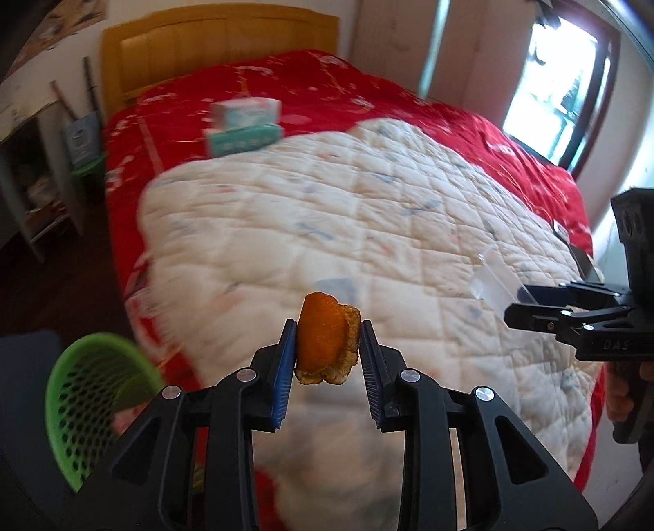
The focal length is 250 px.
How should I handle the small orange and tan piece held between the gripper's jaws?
Hold it gently so that it doesn't get crushed or crumble.
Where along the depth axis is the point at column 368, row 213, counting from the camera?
34.4 cm
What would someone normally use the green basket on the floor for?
Holding laundry or household items
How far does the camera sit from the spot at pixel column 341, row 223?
31.3 cm
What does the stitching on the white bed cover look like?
It forms a quilted grid of small puffy squares.
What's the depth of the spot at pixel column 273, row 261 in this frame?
23.8 cm
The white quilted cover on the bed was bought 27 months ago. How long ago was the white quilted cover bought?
27 months ago
